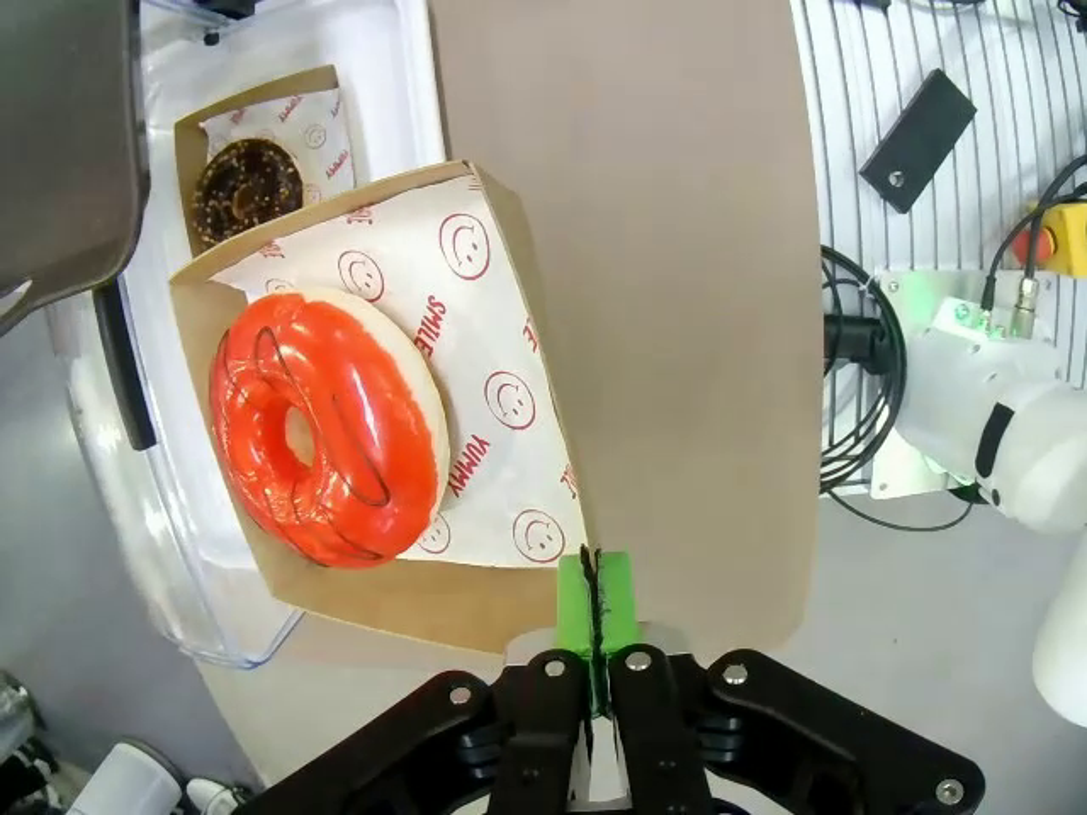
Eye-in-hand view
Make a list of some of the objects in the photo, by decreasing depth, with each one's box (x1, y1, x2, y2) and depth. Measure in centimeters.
1. white printed paper: [200, 88, 355, 205]; 38.5 cm
2. chocolate donut: [192, 139, 304, 248]; 38.3 cm
3. clear plastic container: [48, 0, 445, 667]; 30.9 cm
4. white printed paper: [214, 175, 586, 567]; 15.6 cm
5. orange glazed donut: [211, 289, 450, 567]; 15.2 cm

